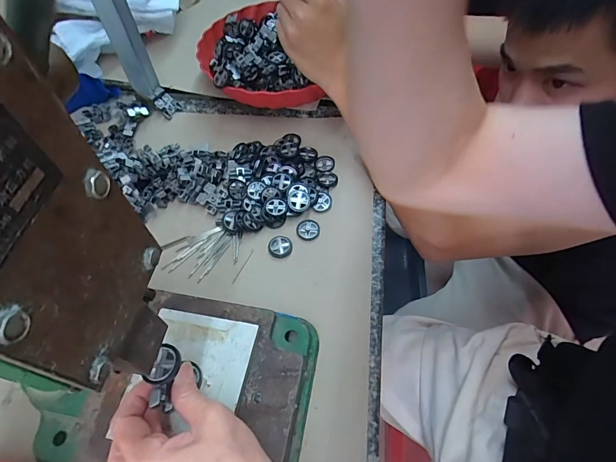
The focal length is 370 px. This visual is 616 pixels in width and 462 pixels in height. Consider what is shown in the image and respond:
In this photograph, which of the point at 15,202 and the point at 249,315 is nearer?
the point at 15,202

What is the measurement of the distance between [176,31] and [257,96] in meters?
0.31

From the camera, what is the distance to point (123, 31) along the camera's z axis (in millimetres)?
486

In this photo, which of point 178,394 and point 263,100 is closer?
point 178,394

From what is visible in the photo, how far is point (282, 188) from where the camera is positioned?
463mm

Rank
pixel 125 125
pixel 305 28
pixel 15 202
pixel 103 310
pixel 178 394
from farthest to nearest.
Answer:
pixel 125 125 > pixel 305 28 > pixel 178 394 > pixel 103 310 > pixel 15 202

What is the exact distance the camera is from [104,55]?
24.95 inches

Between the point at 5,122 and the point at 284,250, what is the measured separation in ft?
1.07

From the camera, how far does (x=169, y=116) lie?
1.868 ft

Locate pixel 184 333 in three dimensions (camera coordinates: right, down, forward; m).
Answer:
(-0.108, 0.090, 0.328)

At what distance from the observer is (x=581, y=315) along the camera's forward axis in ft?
2.36

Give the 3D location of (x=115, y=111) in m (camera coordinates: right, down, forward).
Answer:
(-0.290, -0.180, 0.562)

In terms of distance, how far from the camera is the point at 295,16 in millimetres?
414

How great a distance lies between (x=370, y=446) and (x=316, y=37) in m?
0.42

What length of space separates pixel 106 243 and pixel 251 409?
0.20 metres

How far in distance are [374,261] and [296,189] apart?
4.99 inches

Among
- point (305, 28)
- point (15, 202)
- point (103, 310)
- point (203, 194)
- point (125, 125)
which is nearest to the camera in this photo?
point (15, 202)

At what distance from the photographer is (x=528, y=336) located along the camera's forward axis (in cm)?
48.6

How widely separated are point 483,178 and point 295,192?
24.2 centimetres

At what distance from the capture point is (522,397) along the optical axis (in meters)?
0.33

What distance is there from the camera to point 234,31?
55.1cm

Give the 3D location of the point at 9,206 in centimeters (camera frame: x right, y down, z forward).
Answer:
(-9.0, -0.7, 11.2)

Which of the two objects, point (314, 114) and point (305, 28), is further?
point (314, 114)
